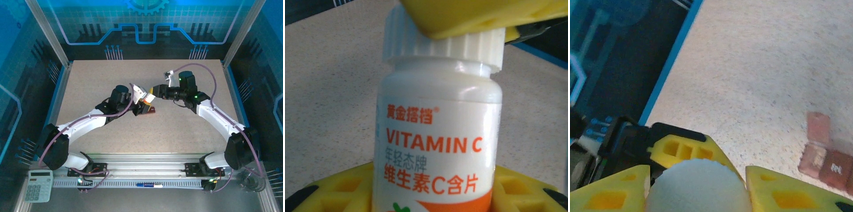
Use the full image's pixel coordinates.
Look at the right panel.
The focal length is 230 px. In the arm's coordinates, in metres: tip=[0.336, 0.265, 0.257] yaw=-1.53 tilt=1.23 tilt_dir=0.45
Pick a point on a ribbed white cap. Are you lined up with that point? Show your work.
Ribbed white cap: at (698, 196)
Going straight down, the gripper lands at: (699, 177)
Gap right in the image ~ 0.013 m
Gap up in the image ~ -0.010 m
Image right, in the arm's axes = (cos(yaw), sin(yaw)) = (cos(-1.53), sin(-1.53)) = (0.041, -0.999)
Image up, in the arm's axes = (-sin(yaw), cos(yaw)) = (0.999, 0.041)
Move = gap right * image right + gap up * image up = 0.013 * (0.041, -0.999) + (-0.010) * (0.999, 0.041) = (-0.009, -0.013) m
Target = tip + move = (0.336, 0.265) + (-0.009, -0.013) = (0.327, 0.252) m
Length of the move = sqrt((-0.009)**2 + (-0.013)**2) = 0.016 m
Lined up (within 0.02 m)? 0.016 < 0.02, so yes
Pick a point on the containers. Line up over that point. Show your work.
Containers: at (845, 169)
Going straight down, the gripper lands at: (699, 177)
Gap right in the image ~ -0.011 m (as if seen from straight overhead; perspective puts the point's pixel right of the landing spot)
Gap up in the image ~ 0.043 m
Image right, in the arm's axes = (cos(yaw), sin(yaw)) = (cos(-1.53), sin(-1.53)) = (0.041, -0.999)
Image up, in the arm's axes = (-sin(yaw), cos(yaw)) = (0.999, 0.041)
Move = gap right * image right + gap up * image up = -0.011 * (0.041, -0.999) + 0.043 * (0.999, 0.041) = (0.043, 0.013) m
Target = tip + move = (0.336, 0.265) + (0.043, 0.013) = (0.379, 0.278) m
Length of the move = sqrt(0.043**2 + 0.013**2) = 0.045 m
Lined up already (within 0.02 m)? 0.045 >= 0.02, so no
